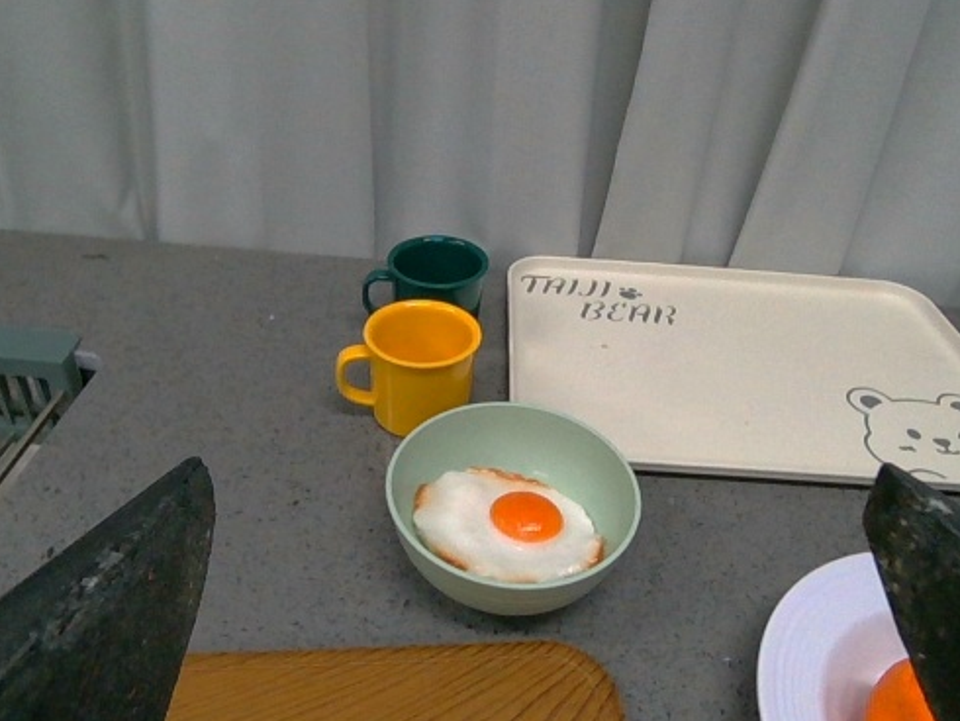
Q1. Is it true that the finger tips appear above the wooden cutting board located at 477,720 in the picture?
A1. yes

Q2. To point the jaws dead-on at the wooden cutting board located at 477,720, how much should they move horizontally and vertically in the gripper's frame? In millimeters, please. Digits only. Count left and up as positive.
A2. (3, -258)

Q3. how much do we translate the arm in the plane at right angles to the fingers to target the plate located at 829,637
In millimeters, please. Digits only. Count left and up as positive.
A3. (-173, -251)

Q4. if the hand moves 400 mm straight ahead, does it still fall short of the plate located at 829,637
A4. no

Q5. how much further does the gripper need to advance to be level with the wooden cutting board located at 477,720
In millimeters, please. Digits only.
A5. 142

